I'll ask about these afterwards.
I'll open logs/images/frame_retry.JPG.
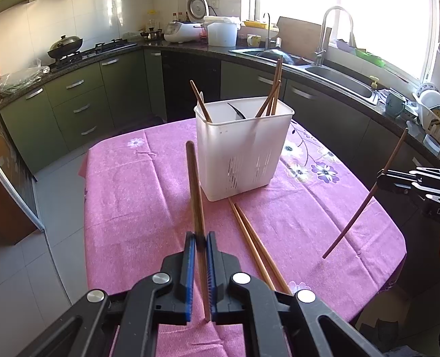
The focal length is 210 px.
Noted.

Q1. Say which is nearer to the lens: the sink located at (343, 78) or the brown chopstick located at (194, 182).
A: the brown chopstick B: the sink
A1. A

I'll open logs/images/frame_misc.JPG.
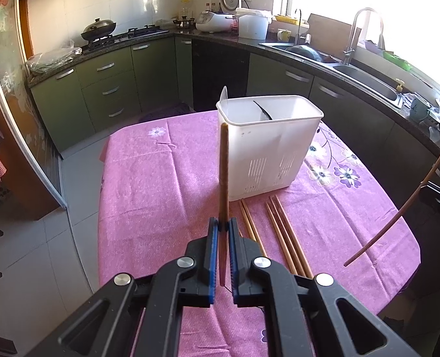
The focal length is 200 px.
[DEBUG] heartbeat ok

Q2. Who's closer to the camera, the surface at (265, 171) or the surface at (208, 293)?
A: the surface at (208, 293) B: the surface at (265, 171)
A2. A

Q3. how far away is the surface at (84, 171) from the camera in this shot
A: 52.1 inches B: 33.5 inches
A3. A

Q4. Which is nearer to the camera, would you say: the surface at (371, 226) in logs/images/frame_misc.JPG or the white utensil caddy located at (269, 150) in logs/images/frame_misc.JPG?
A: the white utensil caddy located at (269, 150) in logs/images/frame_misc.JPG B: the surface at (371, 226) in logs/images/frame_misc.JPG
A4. A

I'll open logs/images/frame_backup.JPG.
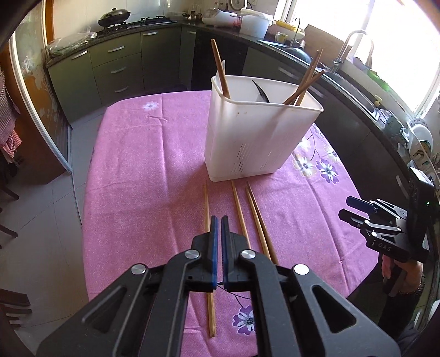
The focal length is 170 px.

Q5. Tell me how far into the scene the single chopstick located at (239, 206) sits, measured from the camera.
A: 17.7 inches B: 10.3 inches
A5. B

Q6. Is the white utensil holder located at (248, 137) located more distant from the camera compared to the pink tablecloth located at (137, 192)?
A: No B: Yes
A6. A

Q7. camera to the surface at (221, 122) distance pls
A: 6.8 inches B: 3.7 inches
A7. A

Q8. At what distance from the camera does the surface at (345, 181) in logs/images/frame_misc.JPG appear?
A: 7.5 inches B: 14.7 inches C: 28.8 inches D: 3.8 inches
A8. B

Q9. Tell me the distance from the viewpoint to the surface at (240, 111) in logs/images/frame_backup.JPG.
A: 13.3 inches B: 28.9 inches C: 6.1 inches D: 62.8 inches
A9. C

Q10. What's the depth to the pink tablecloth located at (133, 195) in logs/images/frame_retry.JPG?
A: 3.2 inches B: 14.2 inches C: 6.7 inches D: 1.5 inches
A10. B

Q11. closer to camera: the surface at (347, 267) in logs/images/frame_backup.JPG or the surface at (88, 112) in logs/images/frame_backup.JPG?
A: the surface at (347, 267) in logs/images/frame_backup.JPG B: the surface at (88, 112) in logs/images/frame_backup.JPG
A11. A

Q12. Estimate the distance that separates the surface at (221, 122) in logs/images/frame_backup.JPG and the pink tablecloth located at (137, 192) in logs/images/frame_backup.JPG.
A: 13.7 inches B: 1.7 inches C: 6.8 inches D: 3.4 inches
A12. C

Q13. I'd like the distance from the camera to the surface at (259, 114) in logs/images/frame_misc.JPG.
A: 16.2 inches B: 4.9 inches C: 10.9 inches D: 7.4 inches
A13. C

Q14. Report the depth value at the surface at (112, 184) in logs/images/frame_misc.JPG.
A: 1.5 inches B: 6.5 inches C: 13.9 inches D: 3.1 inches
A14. C

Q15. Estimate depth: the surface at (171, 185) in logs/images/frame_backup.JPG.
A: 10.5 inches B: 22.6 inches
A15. A

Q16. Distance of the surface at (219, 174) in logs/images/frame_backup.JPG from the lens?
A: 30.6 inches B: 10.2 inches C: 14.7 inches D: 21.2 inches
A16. B

